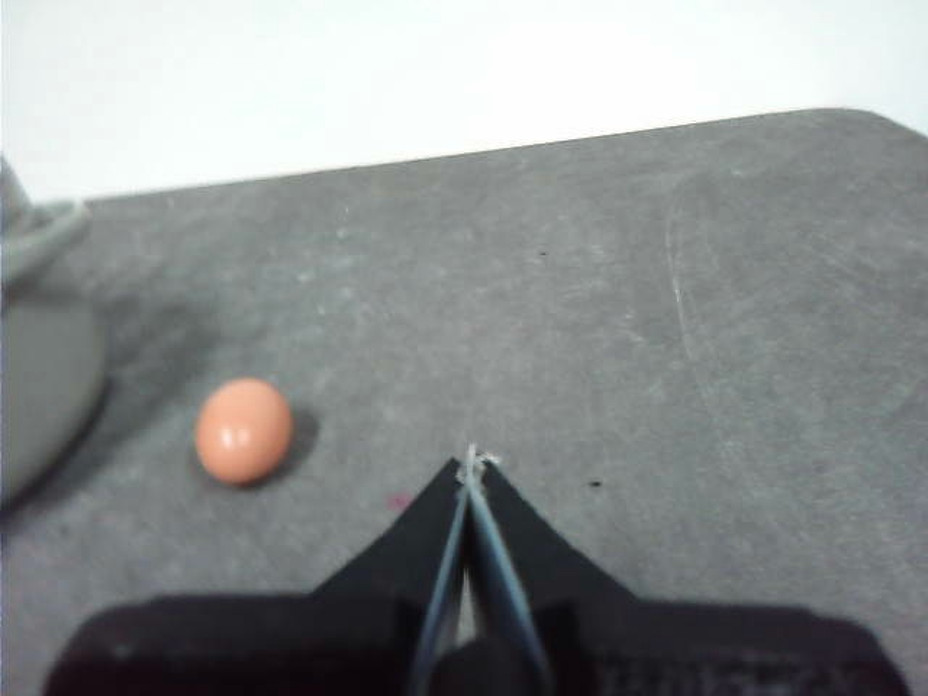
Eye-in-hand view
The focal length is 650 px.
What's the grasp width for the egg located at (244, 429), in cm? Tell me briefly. The width of the egg located at (244, 429) is 4.5 cm.
